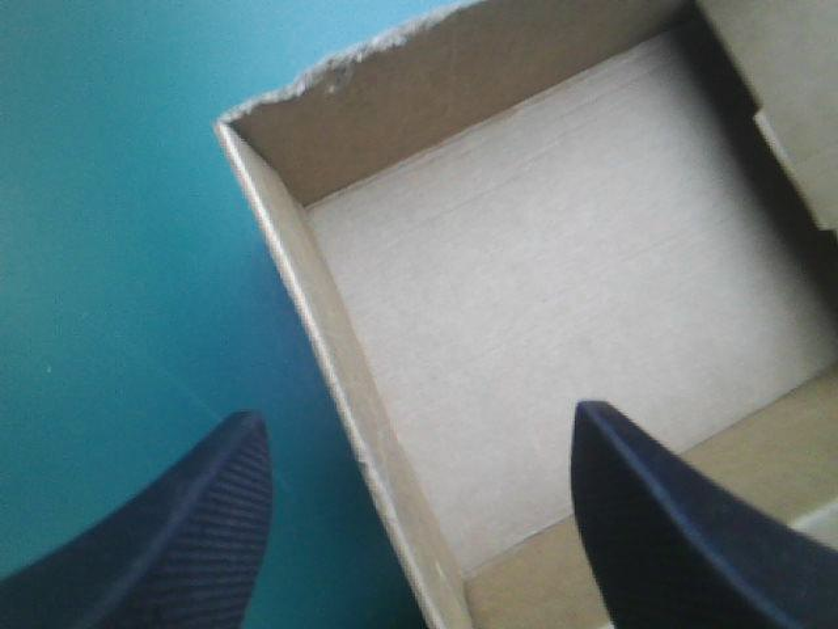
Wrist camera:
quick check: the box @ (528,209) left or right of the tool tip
right

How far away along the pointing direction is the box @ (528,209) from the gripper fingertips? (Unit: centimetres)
20.2

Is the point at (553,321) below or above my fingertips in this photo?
above

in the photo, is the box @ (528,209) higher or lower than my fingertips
higher

